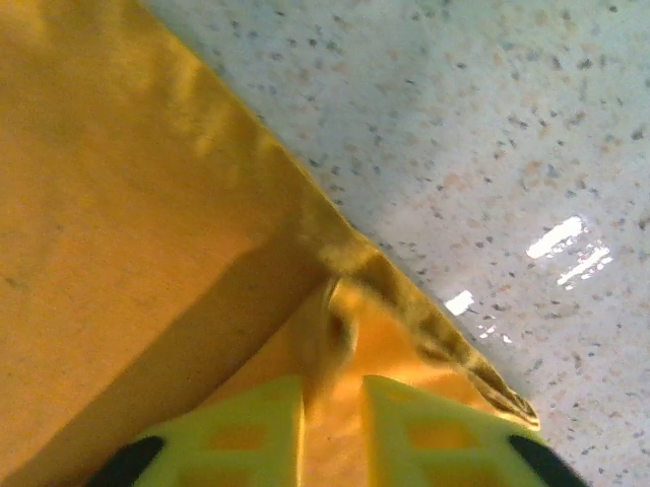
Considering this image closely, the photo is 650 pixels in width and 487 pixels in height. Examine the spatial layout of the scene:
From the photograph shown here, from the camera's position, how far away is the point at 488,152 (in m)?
0.107

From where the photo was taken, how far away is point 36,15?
0.103 m

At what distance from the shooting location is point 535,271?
4.74 inches

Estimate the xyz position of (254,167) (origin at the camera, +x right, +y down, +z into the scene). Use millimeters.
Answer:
(-21, -23, 114)

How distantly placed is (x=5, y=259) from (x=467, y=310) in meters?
0.157

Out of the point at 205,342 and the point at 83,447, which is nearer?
the point at 205,342

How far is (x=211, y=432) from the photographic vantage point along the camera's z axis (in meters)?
0.069

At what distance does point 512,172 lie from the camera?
0.109 metres

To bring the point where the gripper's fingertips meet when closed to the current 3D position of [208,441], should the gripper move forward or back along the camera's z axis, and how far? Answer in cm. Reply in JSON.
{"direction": "back", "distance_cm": 2.5}

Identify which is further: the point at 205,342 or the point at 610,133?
the point at 205,342

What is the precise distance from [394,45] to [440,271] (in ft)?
0.215

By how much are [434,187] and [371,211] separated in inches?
0.75

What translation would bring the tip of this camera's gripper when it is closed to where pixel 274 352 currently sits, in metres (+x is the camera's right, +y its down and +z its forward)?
(-0.019, 0.002, 0.044)

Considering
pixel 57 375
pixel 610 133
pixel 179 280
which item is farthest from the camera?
pixel 57 375

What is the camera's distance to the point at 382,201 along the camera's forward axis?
11.6 cm

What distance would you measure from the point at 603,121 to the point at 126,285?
5.93 inches

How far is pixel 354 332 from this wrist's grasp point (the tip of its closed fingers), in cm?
2.9

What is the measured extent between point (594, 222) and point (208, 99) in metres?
0.114

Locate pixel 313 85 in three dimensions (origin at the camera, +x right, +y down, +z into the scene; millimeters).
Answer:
(-3, -43, 105)

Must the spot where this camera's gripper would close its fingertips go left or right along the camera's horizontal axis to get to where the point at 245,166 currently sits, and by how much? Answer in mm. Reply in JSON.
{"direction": "left", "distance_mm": 25}

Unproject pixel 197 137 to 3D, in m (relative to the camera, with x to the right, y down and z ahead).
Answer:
(-0.036, -0.031, 0.112)

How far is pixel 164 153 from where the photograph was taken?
4.51 inches

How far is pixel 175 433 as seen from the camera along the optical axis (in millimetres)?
65

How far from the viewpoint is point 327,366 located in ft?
0.395

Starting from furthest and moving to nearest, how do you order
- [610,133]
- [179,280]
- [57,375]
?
[57,375] > [179,280] > [610,133]

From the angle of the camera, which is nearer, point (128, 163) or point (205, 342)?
point (128, 163)

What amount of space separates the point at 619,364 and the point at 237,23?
157 millimetres
